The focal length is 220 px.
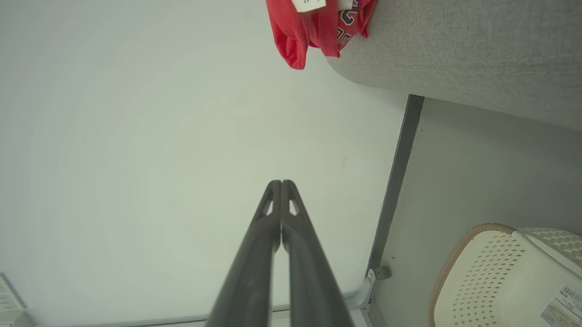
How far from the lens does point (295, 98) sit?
1.800ft

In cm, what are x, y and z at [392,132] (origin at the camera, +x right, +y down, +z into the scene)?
(28.8, -13.9, 63.4)

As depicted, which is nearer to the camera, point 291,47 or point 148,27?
point 291,47

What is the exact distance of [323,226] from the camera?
2.493 feet

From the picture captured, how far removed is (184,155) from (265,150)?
0.209 metres

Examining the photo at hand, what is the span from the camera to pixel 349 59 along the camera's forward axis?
321 millimetres

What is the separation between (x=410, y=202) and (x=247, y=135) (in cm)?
53.4

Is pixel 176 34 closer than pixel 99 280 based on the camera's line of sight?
Yes

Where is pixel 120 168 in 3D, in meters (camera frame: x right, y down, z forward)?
(-0.439, -0.032, 0.559)

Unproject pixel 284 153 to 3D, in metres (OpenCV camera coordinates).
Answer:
(-0.019, -0.076, 0.612)

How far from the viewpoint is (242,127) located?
56.2cm

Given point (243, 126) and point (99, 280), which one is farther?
point (99, 280)

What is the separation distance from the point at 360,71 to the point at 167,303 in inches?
38.48

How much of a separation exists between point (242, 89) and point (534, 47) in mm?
498

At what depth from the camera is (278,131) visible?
0.582 m

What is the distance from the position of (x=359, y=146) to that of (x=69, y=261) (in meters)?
0.955

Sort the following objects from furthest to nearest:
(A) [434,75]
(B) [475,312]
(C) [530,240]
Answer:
(B) [475,312]
(C) [530,240]
(A) [434,75]

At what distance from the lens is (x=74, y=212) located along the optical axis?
591 millimetres

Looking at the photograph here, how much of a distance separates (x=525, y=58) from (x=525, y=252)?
400mm

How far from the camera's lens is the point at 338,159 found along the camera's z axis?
64.7 cm

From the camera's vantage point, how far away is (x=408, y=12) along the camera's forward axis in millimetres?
179

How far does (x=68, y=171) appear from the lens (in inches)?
21.18

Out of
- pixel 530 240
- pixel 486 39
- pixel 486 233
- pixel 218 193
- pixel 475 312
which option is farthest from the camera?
pixel 218 193
